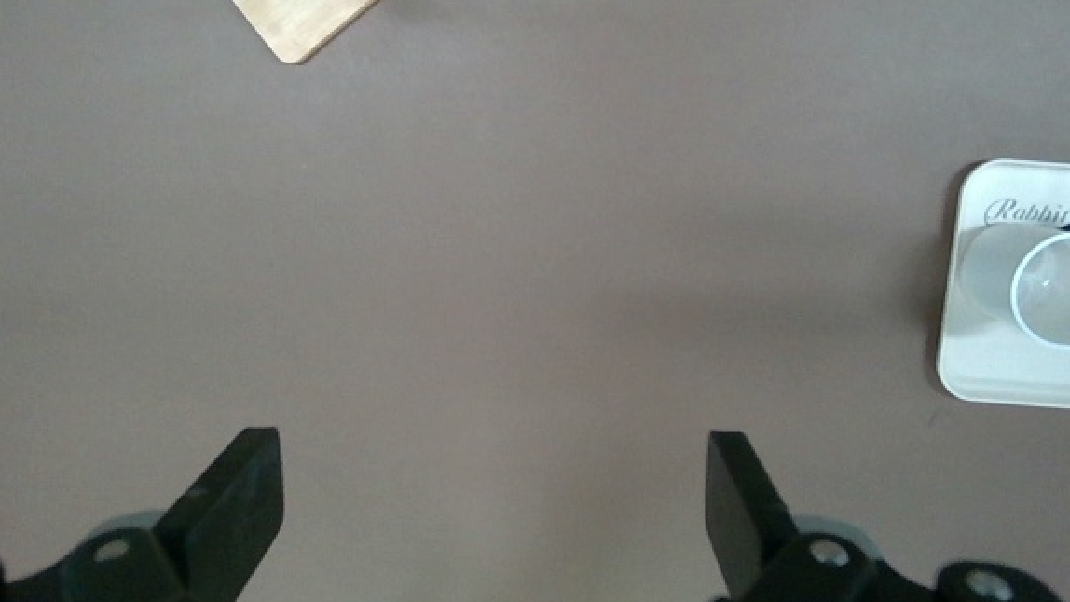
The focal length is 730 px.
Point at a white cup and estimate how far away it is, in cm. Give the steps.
Location: (1052, 282)
Edges: (1037, 339), (1053, 228)
Size in the image = sqrt((1053 - 1037)^2 + (339 - 228)^2) = 112 px
Actual size ≈ 9.5 cm
Distance from the camera = focal length * actual size / size in the image = 730 * 9.5 / 112 = 61.9 cm
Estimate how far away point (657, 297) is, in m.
0.662
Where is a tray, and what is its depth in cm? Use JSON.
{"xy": [990, 362], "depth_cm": 65.5}
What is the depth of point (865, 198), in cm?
64.6
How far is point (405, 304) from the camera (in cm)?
67.1
